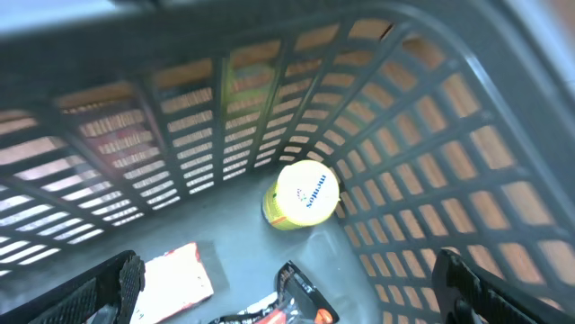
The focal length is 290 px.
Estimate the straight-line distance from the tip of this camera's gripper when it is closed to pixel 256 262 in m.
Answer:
0.232

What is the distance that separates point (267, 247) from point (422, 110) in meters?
0.215

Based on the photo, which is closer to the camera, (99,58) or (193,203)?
(99,58)

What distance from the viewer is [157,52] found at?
4.38 inches

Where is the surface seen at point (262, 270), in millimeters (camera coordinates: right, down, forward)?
(-27, 115, 312)

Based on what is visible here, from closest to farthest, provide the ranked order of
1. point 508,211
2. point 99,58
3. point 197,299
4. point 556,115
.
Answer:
point 99,58, point 556,115, point 508,211, point 197,299

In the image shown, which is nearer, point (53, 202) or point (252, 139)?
point (53, 202)

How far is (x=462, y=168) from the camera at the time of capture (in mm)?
178

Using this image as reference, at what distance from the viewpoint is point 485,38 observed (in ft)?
0.478

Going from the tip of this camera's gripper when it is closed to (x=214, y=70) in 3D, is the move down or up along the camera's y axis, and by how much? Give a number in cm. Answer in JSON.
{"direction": "up", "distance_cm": 7.8}

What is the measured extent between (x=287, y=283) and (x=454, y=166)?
0.207 m

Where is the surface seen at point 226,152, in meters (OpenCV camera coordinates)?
(-0.051, -0.009, 0.244)

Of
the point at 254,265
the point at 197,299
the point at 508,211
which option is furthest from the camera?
the point at 254,265

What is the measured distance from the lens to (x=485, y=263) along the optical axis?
0.629 ft

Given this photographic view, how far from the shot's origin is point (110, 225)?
260 millimetres

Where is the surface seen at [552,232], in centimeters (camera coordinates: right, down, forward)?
(13.6, 3.6, 14.8)

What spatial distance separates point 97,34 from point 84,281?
7.4cm

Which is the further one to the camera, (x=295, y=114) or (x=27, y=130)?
(x=295, y=114)

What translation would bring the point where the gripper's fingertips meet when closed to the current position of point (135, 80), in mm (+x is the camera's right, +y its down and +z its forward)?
(-61, -67, 23)

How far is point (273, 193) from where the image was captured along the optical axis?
27.4cm

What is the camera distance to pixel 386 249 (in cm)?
27.9

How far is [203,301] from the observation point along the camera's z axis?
288mm

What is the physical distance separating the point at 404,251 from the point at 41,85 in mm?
268

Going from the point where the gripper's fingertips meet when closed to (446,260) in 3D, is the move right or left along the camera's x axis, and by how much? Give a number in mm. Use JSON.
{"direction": "right", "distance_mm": 48}

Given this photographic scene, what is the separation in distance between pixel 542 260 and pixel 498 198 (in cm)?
3.9

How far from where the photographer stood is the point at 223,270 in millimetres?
302

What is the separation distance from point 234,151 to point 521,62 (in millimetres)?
197
